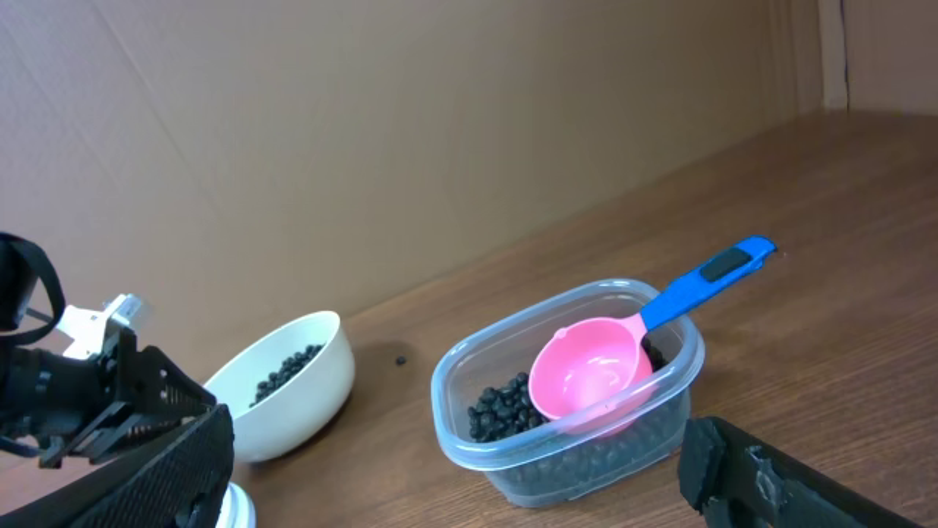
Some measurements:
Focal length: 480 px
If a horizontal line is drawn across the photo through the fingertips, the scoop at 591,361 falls above it.
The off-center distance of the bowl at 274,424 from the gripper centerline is 16cm left.
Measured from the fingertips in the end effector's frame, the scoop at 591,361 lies 8cm right, 11cm down and 18cm forward.
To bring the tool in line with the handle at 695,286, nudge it right.
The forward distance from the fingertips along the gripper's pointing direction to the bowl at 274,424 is 23cm.
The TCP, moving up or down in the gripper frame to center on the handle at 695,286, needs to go 5cm down.
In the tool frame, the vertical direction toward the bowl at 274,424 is down.
